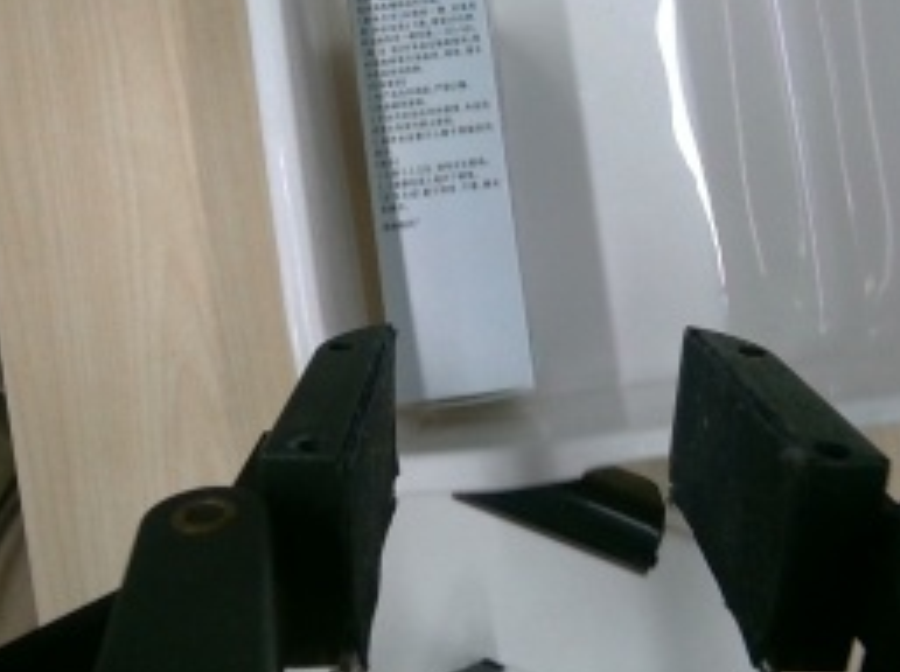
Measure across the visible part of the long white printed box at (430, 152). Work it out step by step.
True size: about 3.3 cm
Endpoints: (369, 160), (501, 143)
Size in the image = sqrt((501 - 369)^2 + (160 - 143)^2) = 133 px
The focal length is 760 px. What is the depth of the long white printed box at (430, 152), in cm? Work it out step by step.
Distance from the camera = focal length * true size / size in the image = 760 * 3.3 / 133 = 18.9 cm
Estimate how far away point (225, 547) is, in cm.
6.4
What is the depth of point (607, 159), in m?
0.282
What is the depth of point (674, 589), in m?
0.278
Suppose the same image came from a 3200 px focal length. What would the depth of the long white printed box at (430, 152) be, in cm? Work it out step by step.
Distance from the camera = focal length * true size / size in the image = 3200 * 3.3 / 133 = 79.4 cm
